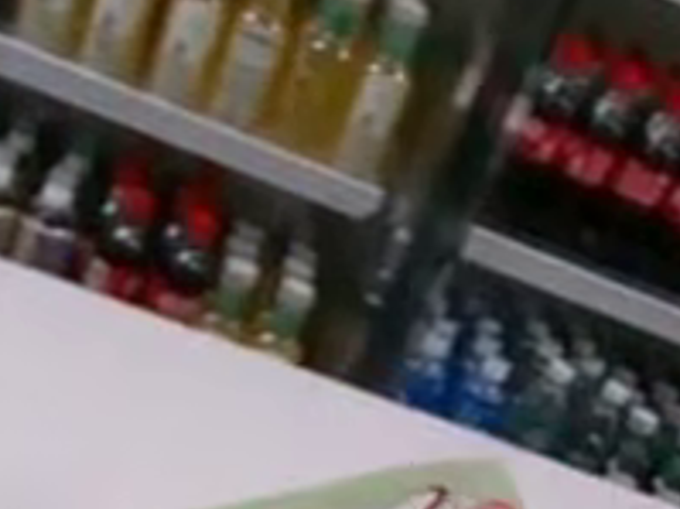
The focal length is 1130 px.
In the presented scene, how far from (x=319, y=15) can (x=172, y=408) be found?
0.842 m

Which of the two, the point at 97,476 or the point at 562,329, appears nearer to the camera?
the point at 97,476

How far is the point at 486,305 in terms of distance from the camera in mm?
1552

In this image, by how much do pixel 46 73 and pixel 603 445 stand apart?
0.798m

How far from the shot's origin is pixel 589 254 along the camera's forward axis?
1366 millimetres

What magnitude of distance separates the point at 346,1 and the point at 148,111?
0.243 m

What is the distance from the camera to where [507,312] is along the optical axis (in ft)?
5.128

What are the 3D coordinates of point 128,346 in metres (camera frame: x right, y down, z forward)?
(-0.099, 0.045, 0.539)

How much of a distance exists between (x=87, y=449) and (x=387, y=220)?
0.836 meters

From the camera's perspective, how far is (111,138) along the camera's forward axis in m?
1.456

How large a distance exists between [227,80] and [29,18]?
0.211 m

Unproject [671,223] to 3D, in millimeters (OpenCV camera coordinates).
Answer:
(400, -36, 1352)

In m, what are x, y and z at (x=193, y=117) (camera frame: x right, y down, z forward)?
(-0.155, -0.141, 1.250)

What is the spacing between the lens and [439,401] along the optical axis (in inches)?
55.12

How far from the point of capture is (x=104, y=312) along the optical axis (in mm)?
561

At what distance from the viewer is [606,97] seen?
131.4 centimetres

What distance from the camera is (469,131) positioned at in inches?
46.67

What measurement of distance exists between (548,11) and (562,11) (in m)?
0.015

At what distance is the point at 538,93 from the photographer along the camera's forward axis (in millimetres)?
1298
